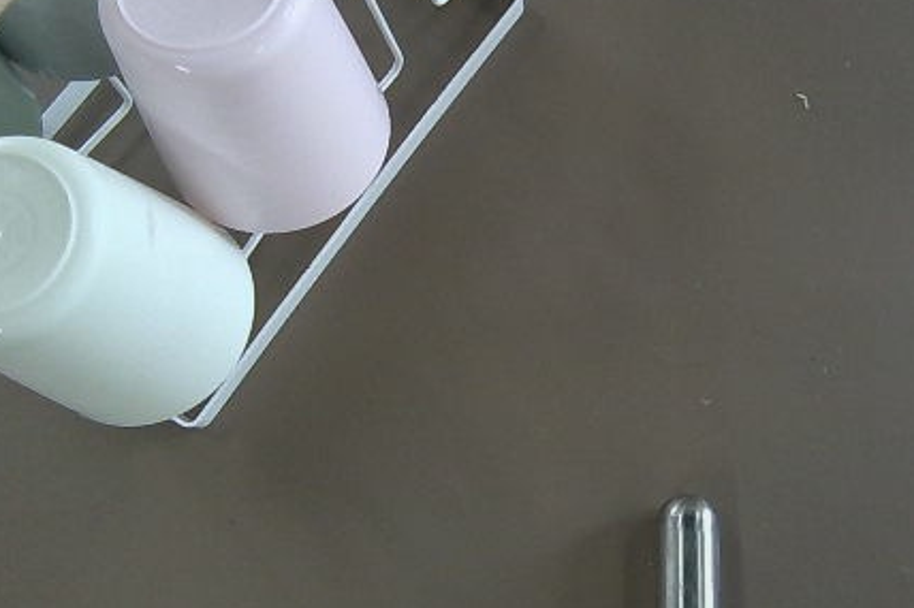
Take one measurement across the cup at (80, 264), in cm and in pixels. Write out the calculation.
Real size ≈ 6.2 cm
Opposite edges: (20, 380), (126, 178)
Size in the image = √((126 - 20)² + (380 - 178)²) = 228 px
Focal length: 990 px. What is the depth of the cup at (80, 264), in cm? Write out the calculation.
Distance = focal length × real size / size in the image = 990 × 6.2 / 228 = 26.9 cm
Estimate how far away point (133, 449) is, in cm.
40.4
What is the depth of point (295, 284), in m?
0.413
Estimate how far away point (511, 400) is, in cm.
41.0
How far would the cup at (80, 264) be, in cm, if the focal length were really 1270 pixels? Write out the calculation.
Distance = focal length × real size / size in the image = 1270 × 6.2 / 228 = 34.5 cm
